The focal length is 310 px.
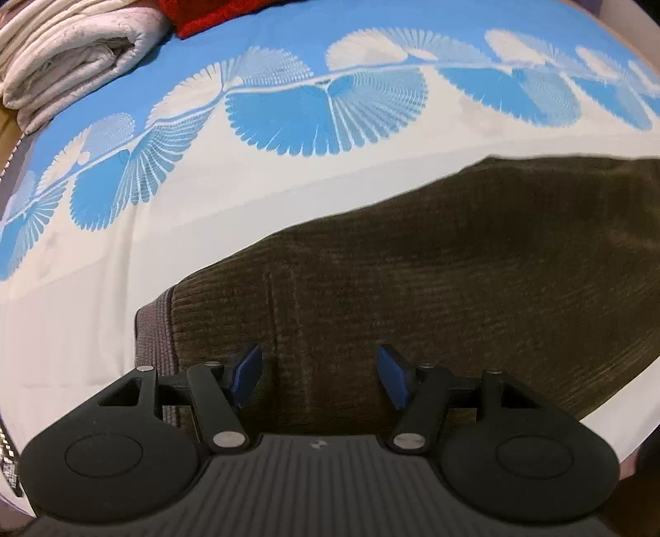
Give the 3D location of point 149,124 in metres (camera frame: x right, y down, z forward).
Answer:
(-0.277, -0.240, 0.392)

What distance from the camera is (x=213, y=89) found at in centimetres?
40.2

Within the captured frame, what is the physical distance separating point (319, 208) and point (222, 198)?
4.12 inches

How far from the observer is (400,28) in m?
0.432

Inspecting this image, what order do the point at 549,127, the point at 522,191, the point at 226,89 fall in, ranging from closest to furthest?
the point at 522,191 < the point at 549,127 < the point at 226,89

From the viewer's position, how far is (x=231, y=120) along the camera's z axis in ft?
1.166

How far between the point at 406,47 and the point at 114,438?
57.3cm

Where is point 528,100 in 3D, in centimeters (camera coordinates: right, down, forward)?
(30.5, -25.8, 32.3)

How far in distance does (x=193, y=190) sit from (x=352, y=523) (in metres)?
0.340

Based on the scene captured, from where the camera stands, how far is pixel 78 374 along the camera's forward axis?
0.245m

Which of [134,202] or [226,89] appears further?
[226,89]

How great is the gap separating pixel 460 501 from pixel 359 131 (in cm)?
34.5

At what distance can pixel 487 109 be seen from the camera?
319 mm

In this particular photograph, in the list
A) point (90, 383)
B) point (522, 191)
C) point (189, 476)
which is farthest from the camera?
point (90, 383)

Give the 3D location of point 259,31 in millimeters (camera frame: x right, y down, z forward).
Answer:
(-131, -509, 484)

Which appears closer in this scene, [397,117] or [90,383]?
[90,383]

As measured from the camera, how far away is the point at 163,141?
0.363m

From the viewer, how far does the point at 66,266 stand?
30.7cm

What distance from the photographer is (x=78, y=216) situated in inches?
13.39

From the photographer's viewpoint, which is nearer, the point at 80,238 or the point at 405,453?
the point at 405,453

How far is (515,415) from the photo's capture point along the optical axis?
0.063 meters

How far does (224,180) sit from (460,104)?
31.1 cm

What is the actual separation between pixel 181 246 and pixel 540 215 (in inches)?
12.94
